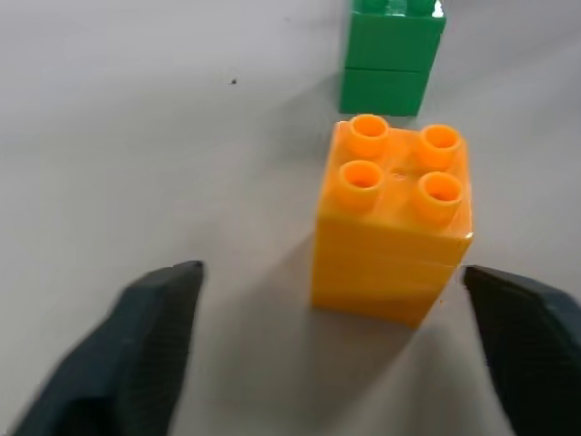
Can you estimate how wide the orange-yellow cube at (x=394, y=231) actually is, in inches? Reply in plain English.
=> The orange-yellow cube at (x=394, y=231) has a width of 1.2 inches.
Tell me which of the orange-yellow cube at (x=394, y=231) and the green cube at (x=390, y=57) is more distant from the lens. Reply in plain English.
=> Seen from the camera, of the orange-yellow cube at (x=394, y=231) and the green cube at (x=390, y=57) the further one is the green cube.
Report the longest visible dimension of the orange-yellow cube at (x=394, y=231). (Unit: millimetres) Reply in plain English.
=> A ruler laid along the orange-yellow cube at (x=394, y=231) would read about 47 millimetres.
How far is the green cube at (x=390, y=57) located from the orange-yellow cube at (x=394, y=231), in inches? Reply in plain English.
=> From the green cube at (x=390, y=57) to the orange-yellow cube at (x=394, y=231) it is 3.4 inches.
